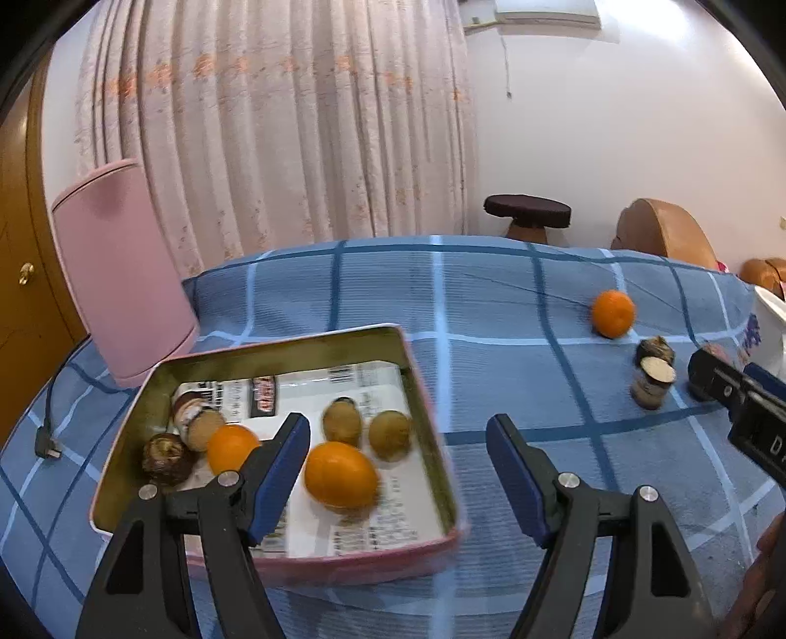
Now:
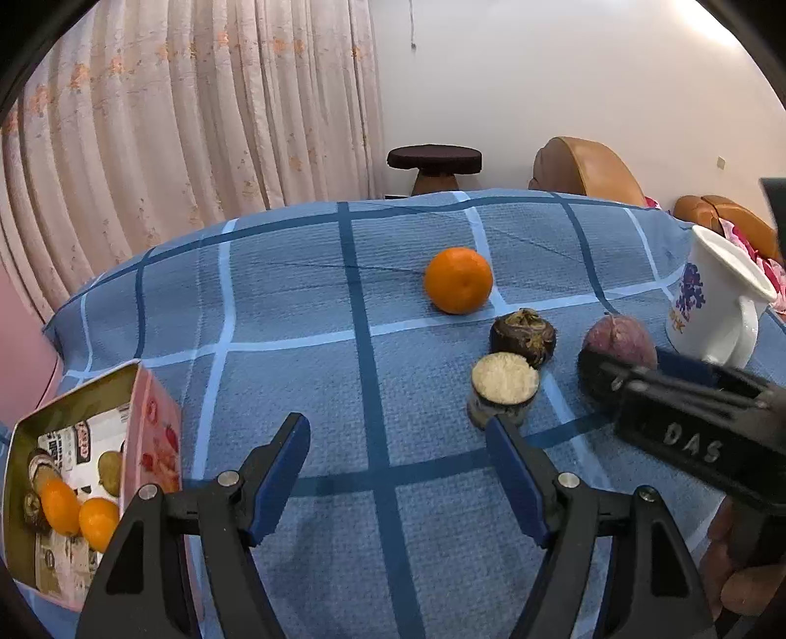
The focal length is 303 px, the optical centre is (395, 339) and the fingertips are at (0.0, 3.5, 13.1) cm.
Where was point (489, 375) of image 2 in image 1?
[651, 366]
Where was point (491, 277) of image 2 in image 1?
[634, 314]
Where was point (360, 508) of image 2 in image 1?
[582, 449]
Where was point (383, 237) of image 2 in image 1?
[561, 275]
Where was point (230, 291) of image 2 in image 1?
[442, 293]
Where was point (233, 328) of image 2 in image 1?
[446, 322]
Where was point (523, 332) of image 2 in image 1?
[658, 349]
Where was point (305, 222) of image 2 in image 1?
[505, 252]
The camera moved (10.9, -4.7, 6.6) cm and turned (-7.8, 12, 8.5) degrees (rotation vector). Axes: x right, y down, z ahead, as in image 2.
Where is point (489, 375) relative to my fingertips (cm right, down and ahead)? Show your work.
Match in image 1: (651, 366)
Lens distortion: large, but it mostly cancels out here
With the camera's turn undone = (651, 366) rotated by (7.8, -12, -8.5) degrees = (557, 295)
Shift in y = 295 - 375 = -80 px
Pixels from centre = 295 - 339 = -44 px
Depth = (focal length · move down - pixels from centre · move ahead) / shift = (303 · (-4.7) - (-44) · 6.6) / (-80) = (-1424.1 - (-290.4)) / (-80) = -1133.7 / (-80) = 14.2 cm
Right of the camera ≈ 4.5 cm
Down from the camera ≈ 1.8 cm
Offset = (right, down, depth) - fingertips = (4.5, 1.8, 14.2) - (0.0, 3.5, 13.1) = (4.5, -1.7, 1.1) cm
Between the fingers? maybe
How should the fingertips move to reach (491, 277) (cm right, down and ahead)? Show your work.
Match in image 1: (634, 314)
Lens distortion: too large to triangulate
Estimated depth ≈ 20.0 cm
Right of the camera ≈ 6.6 cm
Down from the camera ≈ -4.3 cm
Offset = (right, down, depth) - fingertips = (6.6, -4.3, 20.0) - (0.0, 3.5, 13.1) = (6.6, -7.8, 6.9) cm
Between the fingers? no
